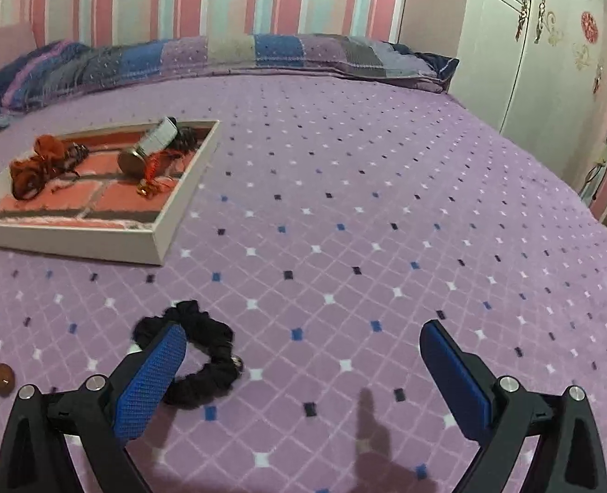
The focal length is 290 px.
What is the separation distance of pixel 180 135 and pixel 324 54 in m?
0.79

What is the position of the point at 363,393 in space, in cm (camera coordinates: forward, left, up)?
(14.4, -3.4, -8.3)

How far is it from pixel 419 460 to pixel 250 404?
3.87 inches

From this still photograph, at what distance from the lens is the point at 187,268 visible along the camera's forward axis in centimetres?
20.3

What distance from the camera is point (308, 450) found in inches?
4.62

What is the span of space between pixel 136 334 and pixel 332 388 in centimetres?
11.9

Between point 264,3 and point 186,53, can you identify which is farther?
point 264,3

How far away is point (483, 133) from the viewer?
619 mm

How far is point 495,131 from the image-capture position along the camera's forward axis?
67.8cm

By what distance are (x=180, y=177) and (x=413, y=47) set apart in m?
1.49

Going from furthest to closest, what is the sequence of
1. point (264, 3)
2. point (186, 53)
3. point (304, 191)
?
point (264, 3) > point (186, 53) > point (304, 191)

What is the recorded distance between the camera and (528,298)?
20.2 cm

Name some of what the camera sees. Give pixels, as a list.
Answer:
- ruffled black scrunchie [203, 361]

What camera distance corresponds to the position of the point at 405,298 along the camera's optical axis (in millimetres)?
199

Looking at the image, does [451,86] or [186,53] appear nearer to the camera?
[186,53]

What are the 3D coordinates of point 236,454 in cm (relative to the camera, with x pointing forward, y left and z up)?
(11.1, 3.3, -10.3)

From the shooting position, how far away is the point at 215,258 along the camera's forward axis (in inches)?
8.45

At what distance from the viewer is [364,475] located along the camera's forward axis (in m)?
0.11
